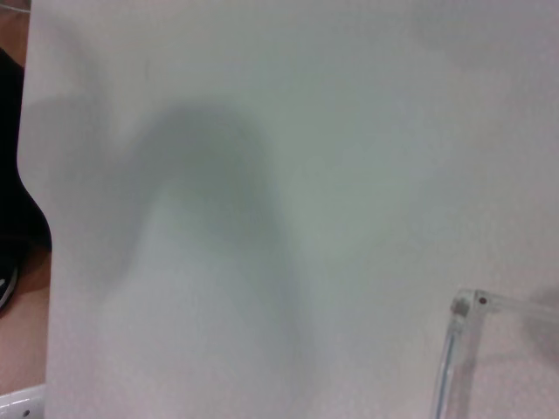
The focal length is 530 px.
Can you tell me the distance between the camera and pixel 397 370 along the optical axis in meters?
0.209

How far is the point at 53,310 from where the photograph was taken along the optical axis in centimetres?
24.3

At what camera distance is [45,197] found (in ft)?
0.880

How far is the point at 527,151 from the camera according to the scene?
0.237 metres

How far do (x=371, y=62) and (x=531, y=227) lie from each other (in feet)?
0.366

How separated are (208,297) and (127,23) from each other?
173 mm

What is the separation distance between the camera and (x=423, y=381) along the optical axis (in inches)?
8.11

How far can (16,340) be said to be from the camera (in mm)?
931

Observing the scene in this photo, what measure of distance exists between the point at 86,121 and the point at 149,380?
0.463ft

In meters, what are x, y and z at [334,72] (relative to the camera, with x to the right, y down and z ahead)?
(0.025, -0.071, 0.271)

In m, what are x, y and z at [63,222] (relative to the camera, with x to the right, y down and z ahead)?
(-0.109, 0.006, 0.261)

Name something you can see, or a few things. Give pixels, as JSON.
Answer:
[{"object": "glasses", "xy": [463, 350]}]

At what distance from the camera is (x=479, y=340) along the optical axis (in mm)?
210

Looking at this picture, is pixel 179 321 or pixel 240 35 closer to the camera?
pixel 179 321

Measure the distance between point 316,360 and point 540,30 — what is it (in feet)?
0.633

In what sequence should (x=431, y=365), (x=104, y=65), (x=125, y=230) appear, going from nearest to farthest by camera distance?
(x=431, y=365) → (x=125, y=230) → (x=104, y=65)

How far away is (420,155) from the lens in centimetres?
24.5

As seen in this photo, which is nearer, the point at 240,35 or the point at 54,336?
the point at 54,336
